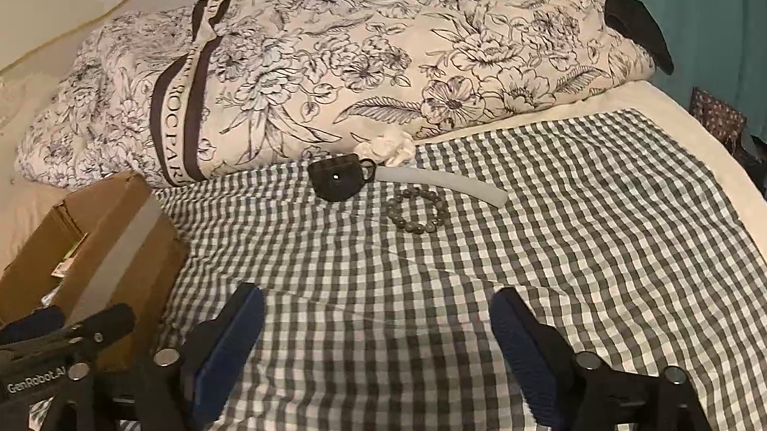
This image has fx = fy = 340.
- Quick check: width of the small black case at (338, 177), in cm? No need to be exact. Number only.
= 6
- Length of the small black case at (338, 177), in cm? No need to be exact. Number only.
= 10
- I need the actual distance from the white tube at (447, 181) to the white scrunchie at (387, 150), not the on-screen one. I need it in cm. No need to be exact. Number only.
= 10
